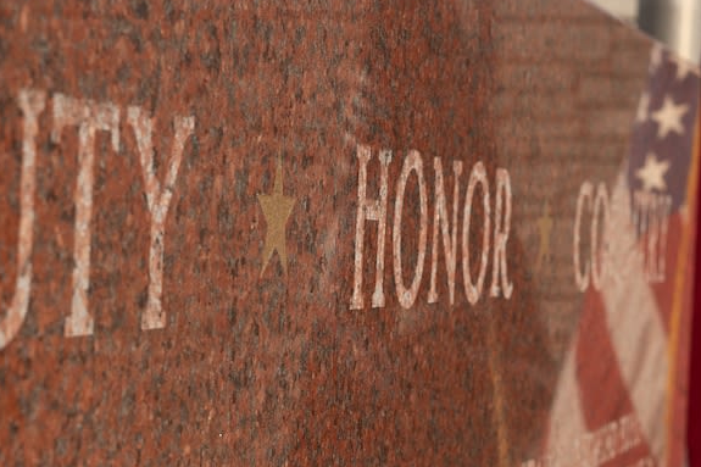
> Before I go further, how long is the gold engraved star at column 276, row 220?
Somewhere around 0.07 meters.
> What depth does the camera see the gold engraved star at column 276, row 220 at?
Depth: 1.56 meters.
